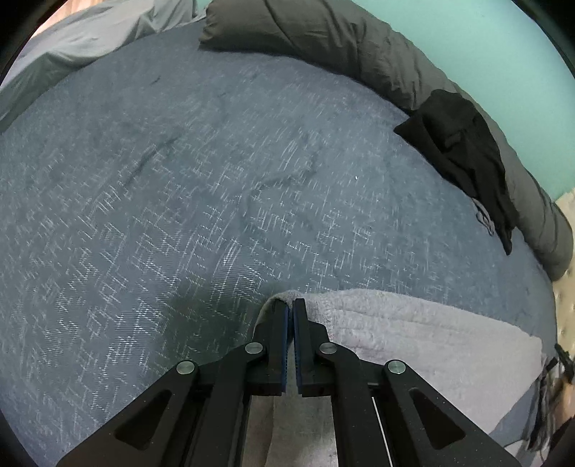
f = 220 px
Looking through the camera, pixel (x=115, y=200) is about 140 millimeters away.
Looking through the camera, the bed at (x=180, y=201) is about 161 millimeters away.
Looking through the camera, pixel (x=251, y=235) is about 169 millimeters away.
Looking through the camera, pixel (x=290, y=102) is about 280 millimeters away.
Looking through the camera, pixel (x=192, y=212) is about 161 millimeters away.
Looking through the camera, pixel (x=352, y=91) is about 371 millimeters away.
